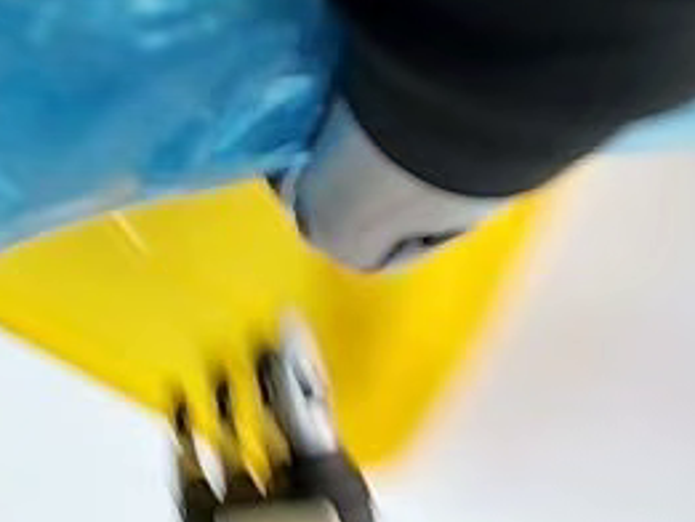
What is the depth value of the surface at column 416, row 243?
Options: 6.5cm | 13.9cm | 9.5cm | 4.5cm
9.5cm
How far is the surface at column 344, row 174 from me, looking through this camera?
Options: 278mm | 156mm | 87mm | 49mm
87mm
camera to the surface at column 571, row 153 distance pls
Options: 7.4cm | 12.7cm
7.4cm
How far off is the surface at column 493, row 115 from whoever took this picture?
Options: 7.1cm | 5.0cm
7.1cm
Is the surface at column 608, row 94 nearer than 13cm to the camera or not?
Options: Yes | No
Yes
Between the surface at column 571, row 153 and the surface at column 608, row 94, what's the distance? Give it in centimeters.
0.8cm
